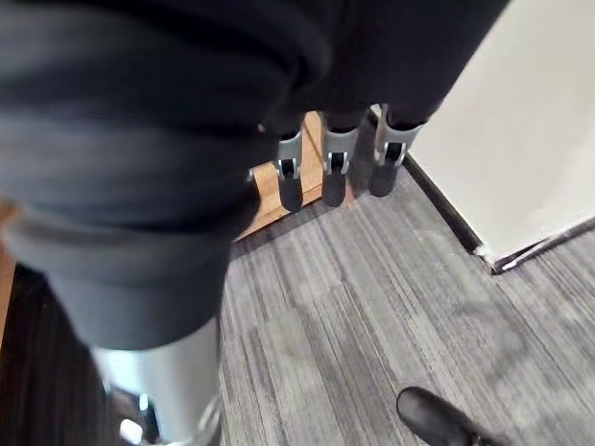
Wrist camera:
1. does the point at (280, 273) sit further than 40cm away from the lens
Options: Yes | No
Yes
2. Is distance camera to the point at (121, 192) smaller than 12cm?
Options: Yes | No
Yes
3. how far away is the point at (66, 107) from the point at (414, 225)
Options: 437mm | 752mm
752mm
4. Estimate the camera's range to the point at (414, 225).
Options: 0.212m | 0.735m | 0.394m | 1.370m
0.735m
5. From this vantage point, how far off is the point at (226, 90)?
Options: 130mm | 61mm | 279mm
61mm
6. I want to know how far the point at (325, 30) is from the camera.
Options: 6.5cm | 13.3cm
6.5cm
